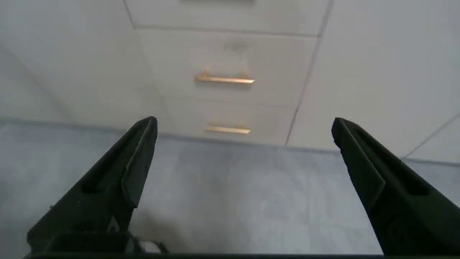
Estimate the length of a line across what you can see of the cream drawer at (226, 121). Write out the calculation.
Physical size: about 39.8 cm
Opposite edges: (170, 116), (288, 127)
Apparent size = sqrt((288 - 170)^2 + (127 - 116)^2) = 119 px
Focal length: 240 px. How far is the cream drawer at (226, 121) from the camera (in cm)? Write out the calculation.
Depth = focal length * physical size / apparent size = 240 * 39.8 / 119 = 80.3 cm
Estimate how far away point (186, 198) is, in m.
0.838
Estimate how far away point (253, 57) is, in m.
0.562
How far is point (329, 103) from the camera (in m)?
0.663
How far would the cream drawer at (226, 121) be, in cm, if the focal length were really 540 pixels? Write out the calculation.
Depth = focal length * physical size / apparent size = 540 * 39.8 / 119 = 180.6 cm
